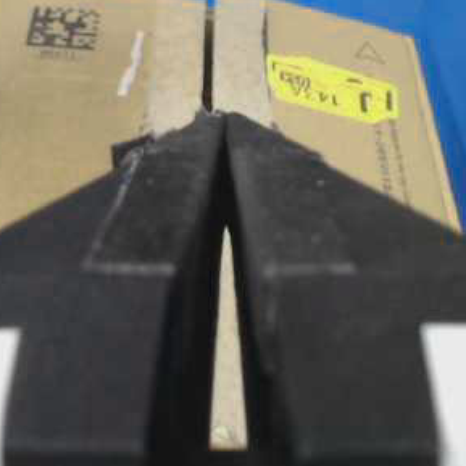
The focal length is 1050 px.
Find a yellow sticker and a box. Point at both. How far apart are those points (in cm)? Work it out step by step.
Yellow sticker: pixel (331, 87), depth ~ 46.3 cm
Box: pixel (26, 155), depth ~ 40.3 cm
Difference in the image plane ~ 12.6 cm
Depth difference = 46.3 - 40.3 = 6.0 cm
Straight-line distance = sqrt(difference in the image plane**2 + depth difference**2) = sqrt(12.6**2 + 6.0**2) = 14.0 cm
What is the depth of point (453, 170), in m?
0.60
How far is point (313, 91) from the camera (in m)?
0.46
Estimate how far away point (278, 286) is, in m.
0.09
